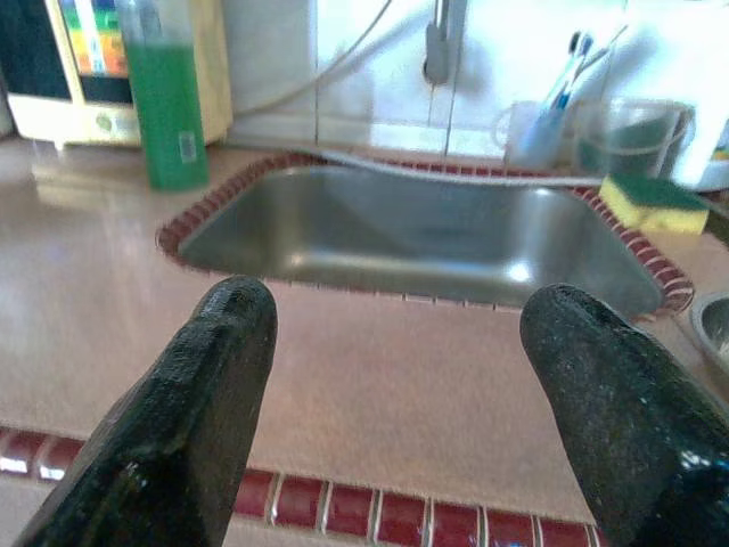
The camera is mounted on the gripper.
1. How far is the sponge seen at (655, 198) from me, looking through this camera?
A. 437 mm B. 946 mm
A. 437 mm
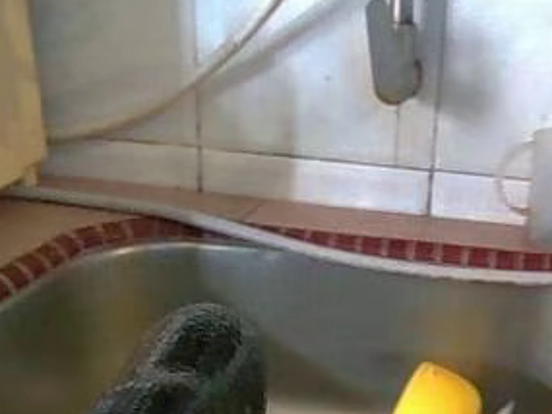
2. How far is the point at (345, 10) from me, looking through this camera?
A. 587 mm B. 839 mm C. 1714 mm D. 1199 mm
A. 587 mm
